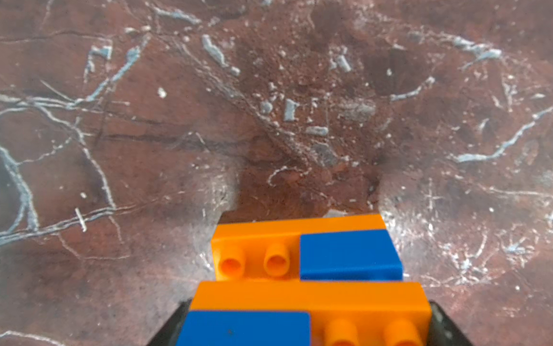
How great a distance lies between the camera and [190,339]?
3.33 inches

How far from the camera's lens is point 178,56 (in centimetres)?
10.8

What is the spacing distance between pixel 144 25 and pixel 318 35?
5.7 cm

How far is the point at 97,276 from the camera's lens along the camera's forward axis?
0.143m

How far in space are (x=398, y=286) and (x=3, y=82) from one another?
142 millimetres

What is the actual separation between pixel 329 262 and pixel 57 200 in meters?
0.104

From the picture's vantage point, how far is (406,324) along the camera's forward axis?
0.280 ft

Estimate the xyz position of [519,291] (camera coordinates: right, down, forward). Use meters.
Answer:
(0.103, 0.046, 0.133)

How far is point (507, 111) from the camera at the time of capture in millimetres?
106

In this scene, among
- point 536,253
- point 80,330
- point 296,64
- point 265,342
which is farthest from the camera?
point 80,330

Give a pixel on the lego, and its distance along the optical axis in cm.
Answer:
[312, 297], 9.1 cm

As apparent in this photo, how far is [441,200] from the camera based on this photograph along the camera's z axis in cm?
12.0

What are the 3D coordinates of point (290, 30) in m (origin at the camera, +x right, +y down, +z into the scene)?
(0.005, -0.044, 0.102)

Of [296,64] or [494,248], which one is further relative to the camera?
[494,248]

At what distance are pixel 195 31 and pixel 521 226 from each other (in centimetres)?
14.0

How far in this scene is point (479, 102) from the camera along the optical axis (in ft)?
0.346

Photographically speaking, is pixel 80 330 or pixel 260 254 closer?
pixel 260 254

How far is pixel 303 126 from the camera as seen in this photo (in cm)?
11.3

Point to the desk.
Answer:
[303,49]
